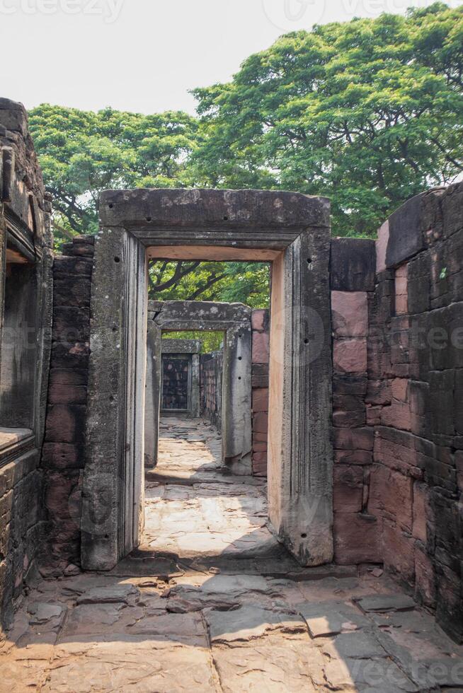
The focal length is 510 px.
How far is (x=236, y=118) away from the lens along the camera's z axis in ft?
39.3

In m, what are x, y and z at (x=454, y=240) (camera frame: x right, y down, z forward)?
(1.37, -0.65, 3.14)

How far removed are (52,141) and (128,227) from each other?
1127 centimetres

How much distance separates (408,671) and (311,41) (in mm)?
12153

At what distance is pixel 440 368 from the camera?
3.27 metres

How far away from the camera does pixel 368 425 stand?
423 cm

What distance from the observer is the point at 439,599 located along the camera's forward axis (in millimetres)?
3184

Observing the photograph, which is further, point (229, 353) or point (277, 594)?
point (229, 353)

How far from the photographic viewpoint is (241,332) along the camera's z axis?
8148 mm

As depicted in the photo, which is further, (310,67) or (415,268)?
(310,67)

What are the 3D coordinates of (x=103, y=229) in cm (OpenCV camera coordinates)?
(-105, -95, 414)

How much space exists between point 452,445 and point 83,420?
2703 mm

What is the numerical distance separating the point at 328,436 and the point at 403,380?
30.6 inches

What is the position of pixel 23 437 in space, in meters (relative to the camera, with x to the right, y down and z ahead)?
(-1.49, 0.65, 3.65)

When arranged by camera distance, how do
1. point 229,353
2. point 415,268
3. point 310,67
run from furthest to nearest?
point 310,67, point 229,353, point 415,268

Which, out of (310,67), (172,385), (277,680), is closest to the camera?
(277,680)

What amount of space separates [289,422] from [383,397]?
2.60 feet

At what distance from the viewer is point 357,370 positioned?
4.23 metres

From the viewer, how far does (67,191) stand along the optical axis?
13773 mm

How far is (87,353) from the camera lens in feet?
13.5

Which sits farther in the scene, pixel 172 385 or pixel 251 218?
pixel 172 385

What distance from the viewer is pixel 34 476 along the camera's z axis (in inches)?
152

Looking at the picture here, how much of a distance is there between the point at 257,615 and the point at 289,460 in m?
1.22
